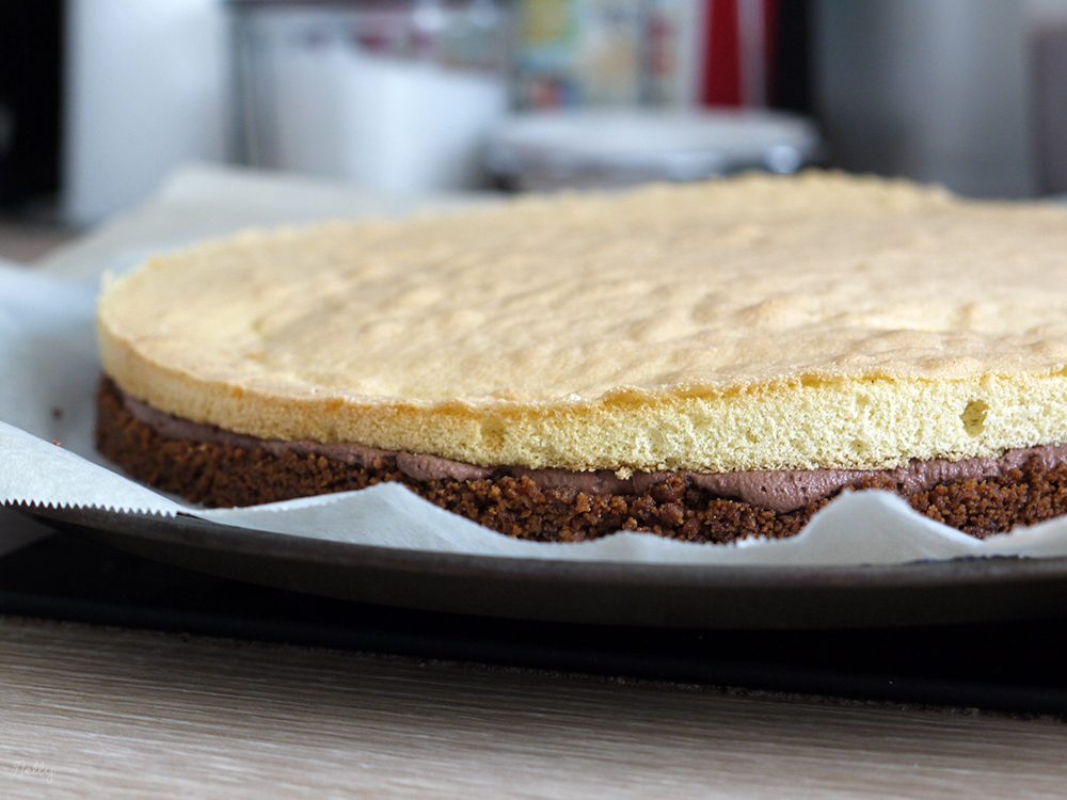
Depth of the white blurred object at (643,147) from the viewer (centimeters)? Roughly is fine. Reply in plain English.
The range from the camera to the white blurred object at (643,147) is 110 cm.
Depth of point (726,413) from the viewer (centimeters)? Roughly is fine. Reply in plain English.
The range from the camera to point (726,413) is 61 cm.
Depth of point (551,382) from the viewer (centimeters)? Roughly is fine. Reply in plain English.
The range from the camera to point (551,382) is 65 cm.
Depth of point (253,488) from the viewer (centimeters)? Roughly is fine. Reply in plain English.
The range from the camera to point (253,488) is 65 cm.
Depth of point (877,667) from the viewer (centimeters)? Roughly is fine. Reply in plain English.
The range from the camera to point (877,667) is 61 cm.
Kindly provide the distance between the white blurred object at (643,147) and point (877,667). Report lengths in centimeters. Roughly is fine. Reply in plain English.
In the real scene, the white blurred object at (643,147) and point (877,667) are separated by 54 cm, point to point.
